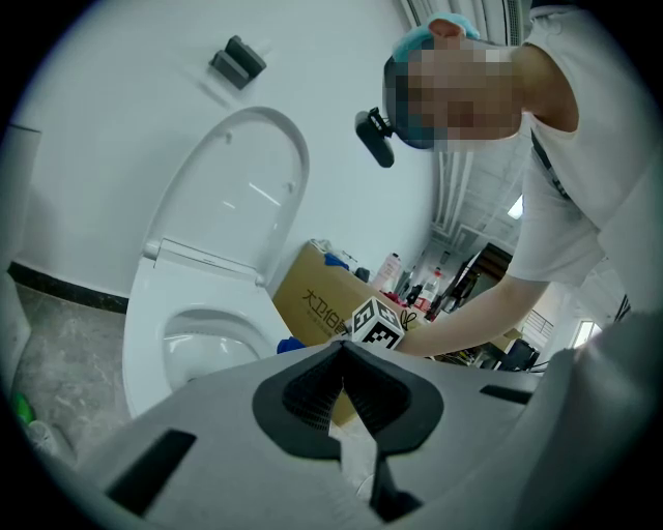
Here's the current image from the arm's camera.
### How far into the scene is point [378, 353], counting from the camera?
88 mm

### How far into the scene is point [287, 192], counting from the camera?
510 mm

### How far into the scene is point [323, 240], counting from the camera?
1018 mm

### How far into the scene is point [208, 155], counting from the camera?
290 mm

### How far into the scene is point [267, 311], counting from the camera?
425 mm

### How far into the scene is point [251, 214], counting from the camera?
449 mm

